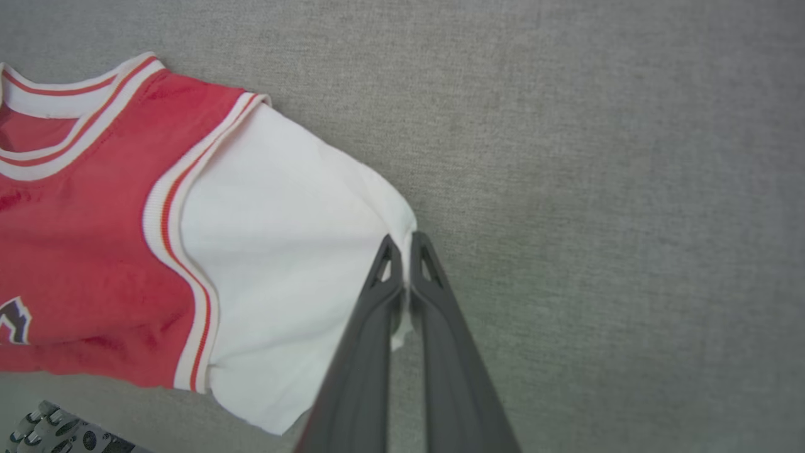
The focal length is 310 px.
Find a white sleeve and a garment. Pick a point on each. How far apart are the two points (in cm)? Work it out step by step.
White sleeve: pixel (292, 212), depth ≈ 12.9 cm
Garment: pixel (197, 224), depth ≈ 13.4 cm
Gap in the image plane ≈ 4.4 cm
Depth gap = 13.4 − 12.9 = 0.5 cm
Total distance = √(gap in the image plane² + depth gap²) = √(4.4² + 0.5²) = 4.4 cm
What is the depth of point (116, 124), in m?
0.162
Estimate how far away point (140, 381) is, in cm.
15.0
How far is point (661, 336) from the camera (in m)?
0.119
